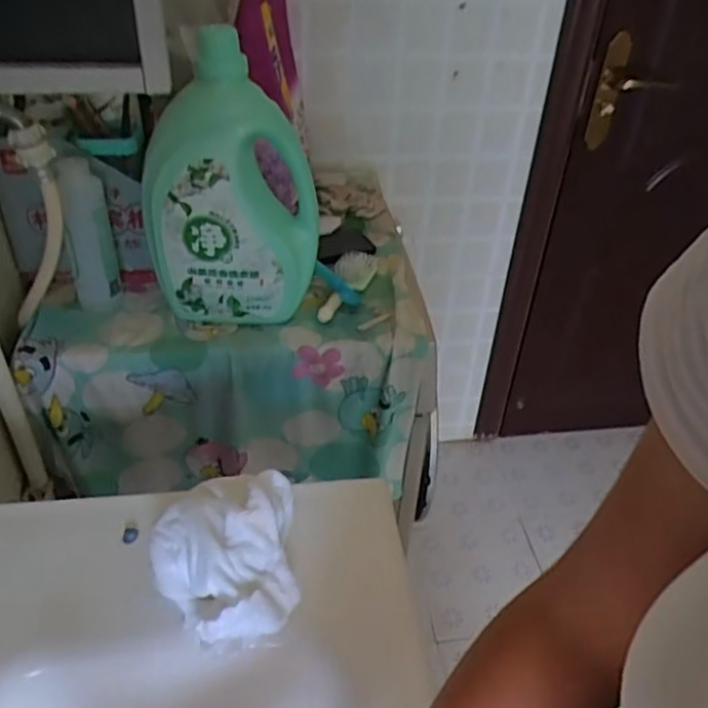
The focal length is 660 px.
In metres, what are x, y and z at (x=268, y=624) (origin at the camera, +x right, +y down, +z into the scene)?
(-0.066, 0.207, 0.503)

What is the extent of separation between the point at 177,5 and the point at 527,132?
79.3cm

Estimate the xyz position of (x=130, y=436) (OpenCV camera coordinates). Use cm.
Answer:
(-32.1, 11.9, 94.4)

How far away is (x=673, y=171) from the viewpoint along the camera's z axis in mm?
1441

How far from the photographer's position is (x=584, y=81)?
1.280 metres

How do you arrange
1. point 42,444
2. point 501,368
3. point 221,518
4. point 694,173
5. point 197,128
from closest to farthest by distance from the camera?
point 221,518
point 197,128
point 42,444
point 694,173
point 501,368

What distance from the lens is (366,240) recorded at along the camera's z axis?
112.1cm

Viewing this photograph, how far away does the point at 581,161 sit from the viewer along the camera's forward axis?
54.16 inches

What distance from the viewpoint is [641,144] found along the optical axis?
1.375 meters

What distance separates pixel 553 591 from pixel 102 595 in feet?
1.307

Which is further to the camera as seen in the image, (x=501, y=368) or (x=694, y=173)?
(x=501, y=368)

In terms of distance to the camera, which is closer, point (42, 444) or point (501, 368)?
point (42, 444)

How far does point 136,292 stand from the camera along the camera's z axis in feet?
3.252

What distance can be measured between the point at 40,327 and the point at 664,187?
1.295 meters

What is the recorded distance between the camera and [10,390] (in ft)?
2.798

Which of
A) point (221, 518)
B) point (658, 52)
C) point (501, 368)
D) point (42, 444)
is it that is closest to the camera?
point (221, 518)

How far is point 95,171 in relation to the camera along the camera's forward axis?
89.5cm

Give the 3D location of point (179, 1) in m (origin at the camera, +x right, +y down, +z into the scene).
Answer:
(-0.237, -0.478, 0.889)

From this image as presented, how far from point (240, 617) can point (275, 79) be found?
0.891 metres

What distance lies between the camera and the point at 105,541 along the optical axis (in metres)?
0.613

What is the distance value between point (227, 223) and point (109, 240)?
19.7 centimetres

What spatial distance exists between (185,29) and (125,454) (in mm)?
602

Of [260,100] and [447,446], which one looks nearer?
[260,100]
